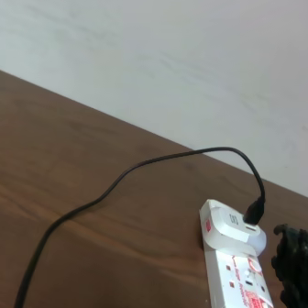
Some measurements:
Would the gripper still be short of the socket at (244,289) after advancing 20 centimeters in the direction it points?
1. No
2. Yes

1.

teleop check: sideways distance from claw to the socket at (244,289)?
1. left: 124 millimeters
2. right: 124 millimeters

2.

